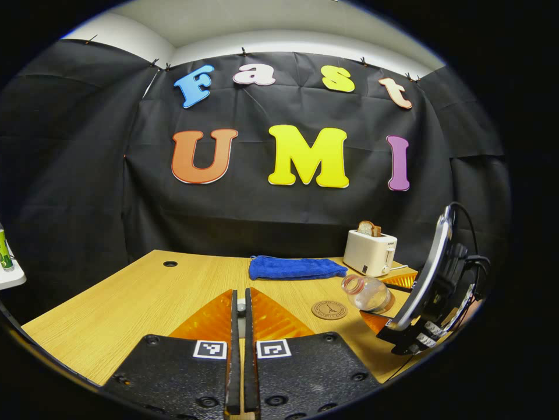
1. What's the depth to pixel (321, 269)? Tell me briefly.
Looks like 60.3 centimeters.
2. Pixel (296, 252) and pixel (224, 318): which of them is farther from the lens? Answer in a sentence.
Pixel (296, 252) is further.
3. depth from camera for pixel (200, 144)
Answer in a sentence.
Pixel (200, 144) sits about 72.9 centimeters away.
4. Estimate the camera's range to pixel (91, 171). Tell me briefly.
46.0 centimeters from the camera.
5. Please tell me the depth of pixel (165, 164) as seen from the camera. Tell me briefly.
Roughly 71.0 centimeters.
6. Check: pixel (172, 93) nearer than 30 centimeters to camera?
nope
